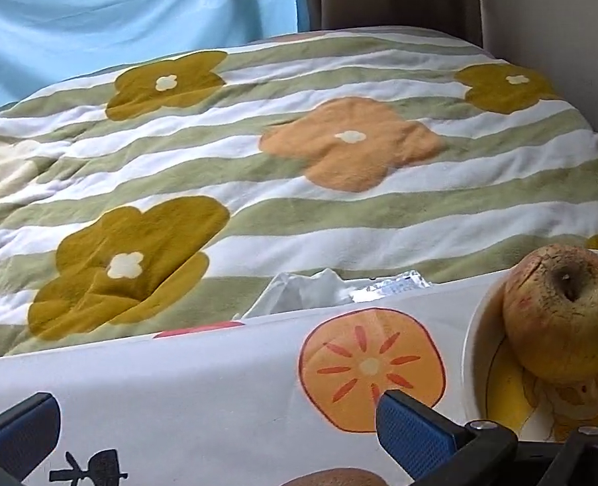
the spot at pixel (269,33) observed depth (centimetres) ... 144.6
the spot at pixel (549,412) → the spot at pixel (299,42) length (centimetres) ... 104.0
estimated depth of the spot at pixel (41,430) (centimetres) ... 11.4
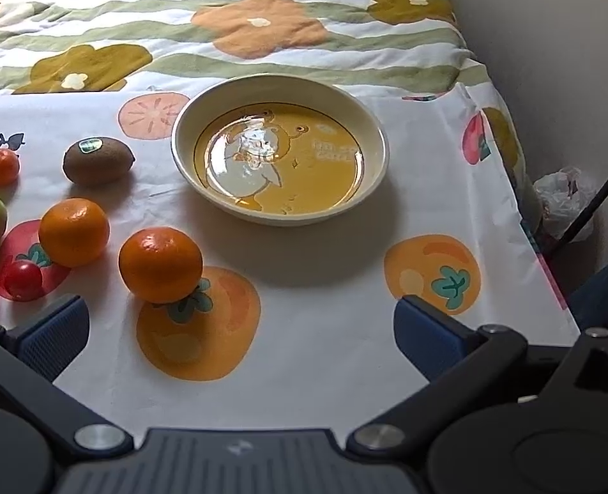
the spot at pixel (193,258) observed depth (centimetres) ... 33.6
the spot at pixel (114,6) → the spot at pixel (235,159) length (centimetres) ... 80.4
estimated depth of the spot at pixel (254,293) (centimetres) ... 37.0
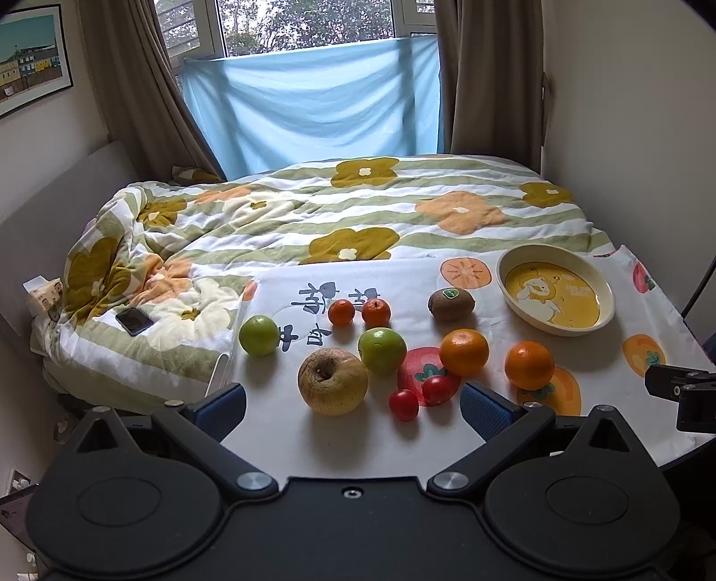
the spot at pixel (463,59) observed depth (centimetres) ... 111.5
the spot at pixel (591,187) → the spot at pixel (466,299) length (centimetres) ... 114.7
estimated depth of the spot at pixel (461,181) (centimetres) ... 115.4
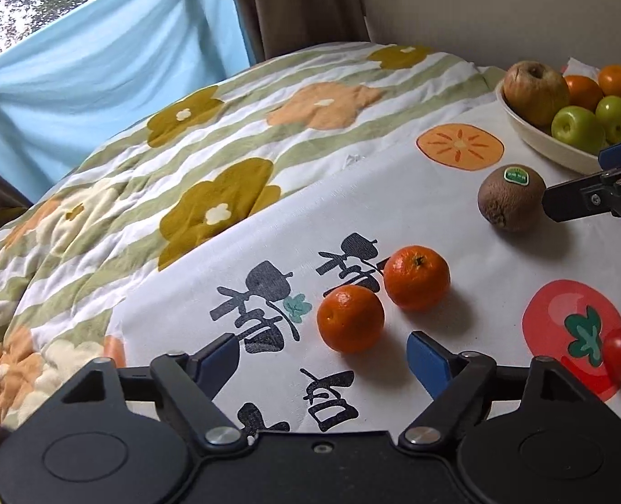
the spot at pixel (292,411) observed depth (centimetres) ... 16.9
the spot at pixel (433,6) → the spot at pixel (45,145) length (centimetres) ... 161.9
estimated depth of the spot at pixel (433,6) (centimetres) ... 93.1
